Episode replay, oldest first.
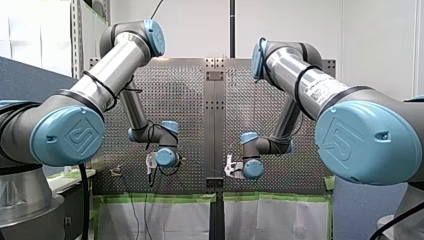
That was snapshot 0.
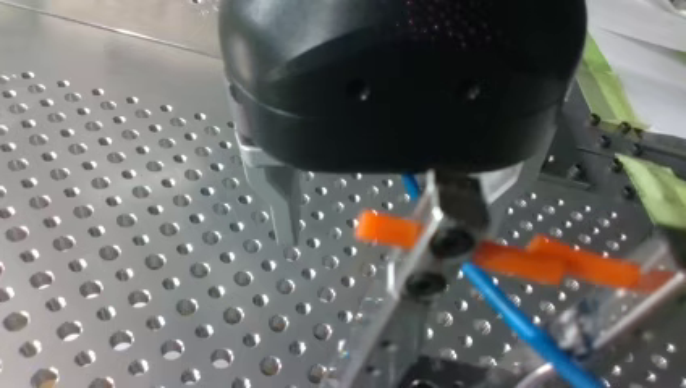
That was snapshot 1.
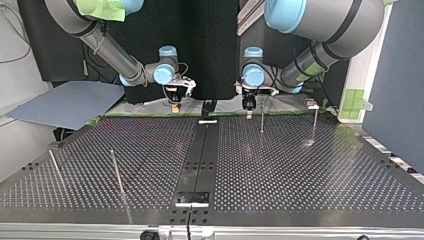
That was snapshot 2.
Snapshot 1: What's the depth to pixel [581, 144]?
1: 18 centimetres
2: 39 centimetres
2: 39 centimetres
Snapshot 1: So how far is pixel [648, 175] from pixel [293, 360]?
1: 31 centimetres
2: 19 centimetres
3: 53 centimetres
1: 31 centimetres
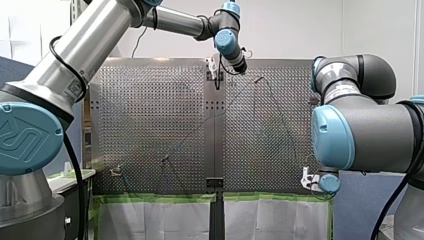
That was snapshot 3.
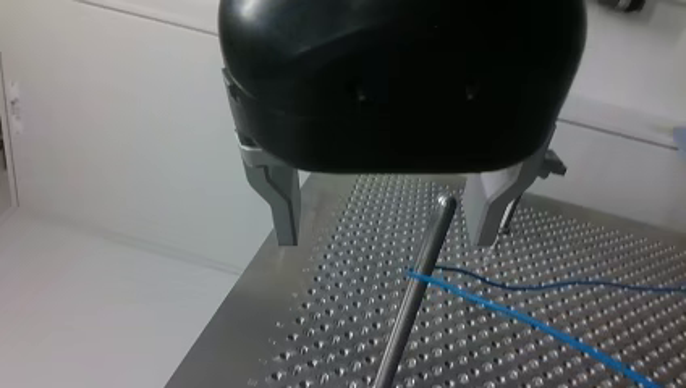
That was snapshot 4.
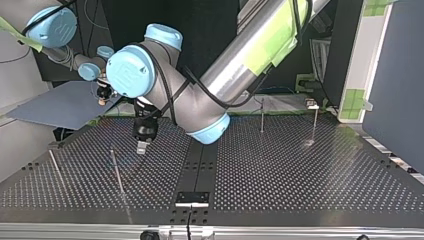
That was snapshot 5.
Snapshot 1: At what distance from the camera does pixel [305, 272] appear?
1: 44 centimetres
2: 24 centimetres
2: 24 centimetres
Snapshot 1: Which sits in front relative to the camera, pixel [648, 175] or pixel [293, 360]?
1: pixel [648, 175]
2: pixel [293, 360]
2: pixel [293, 360]
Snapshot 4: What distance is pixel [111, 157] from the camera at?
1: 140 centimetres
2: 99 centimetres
1: 140 centimetres
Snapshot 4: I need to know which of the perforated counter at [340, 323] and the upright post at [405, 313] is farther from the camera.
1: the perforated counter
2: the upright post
1: the perforated counter
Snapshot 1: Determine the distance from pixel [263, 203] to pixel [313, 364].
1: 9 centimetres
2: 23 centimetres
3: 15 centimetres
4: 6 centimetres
1: 9 centimetres
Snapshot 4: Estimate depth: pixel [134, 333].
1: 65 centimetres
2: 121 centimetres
2: 121 centimetres
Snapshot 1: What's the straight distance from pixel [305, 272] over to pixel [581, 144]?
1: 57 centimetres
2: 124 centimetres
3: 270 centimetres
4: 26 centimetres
4: 26 centimetres
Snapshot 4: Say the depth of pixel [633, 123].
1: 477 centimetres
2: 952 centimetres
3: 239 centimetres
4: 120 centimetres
4: 120 centimetres
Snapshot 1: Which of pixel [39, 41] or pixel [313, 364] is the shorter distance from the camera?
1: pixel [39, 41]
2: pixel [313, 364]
2: pixel [313, 364]
